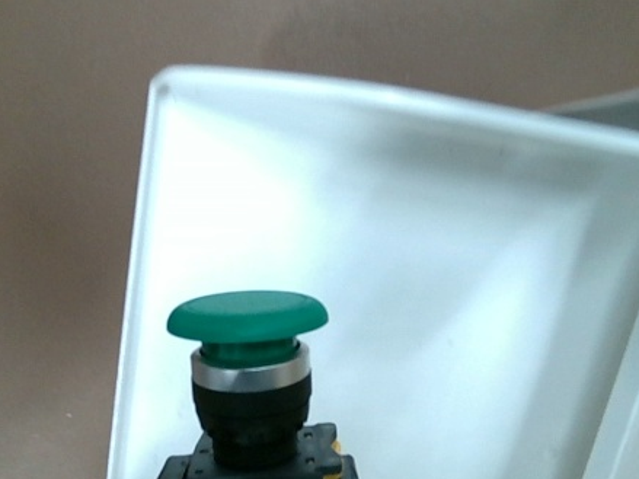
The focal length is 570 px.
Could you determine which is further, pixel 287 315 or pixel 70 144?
pixel 70 144

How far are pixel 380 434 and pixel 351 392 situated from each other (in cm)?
2.4

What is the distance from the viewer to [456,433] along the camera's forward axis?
245 millimetres

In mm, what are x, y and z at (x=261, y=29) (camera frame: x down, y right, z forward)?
(-106, -30, 293)

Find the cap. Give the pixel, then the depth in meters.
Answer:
[249,316], 0.128 meters

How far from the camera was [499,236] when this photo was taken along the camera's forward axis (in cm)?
23.4

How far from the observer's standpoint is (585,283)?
0.239m

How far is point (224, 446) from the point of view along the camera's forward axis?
0.432ft

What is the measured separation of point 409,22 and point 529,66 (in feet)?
0.215

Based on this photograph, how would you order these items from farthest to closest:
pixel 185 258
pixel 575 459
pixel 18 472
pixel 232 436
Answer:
1. pixel 18 472
2. pixel 575 459
3. pixel 185 258
4. pixel 232 436

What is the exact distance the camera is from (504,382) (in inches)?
9.49

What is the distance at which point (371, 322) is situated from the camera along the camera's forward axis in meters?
0.235

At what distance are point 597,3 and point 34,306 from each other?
340mm

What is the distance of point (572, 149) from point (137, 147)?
211mm

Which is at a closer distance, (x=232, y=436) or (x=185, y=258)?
(x=232, y=436)

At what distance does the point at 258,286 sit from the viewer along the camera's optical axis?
23.1 centimetres

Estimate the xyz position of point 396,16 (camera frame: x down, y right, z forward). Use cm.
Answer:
(-11.2, 3.9, 29.4)

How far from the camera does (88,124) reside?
0.298 m
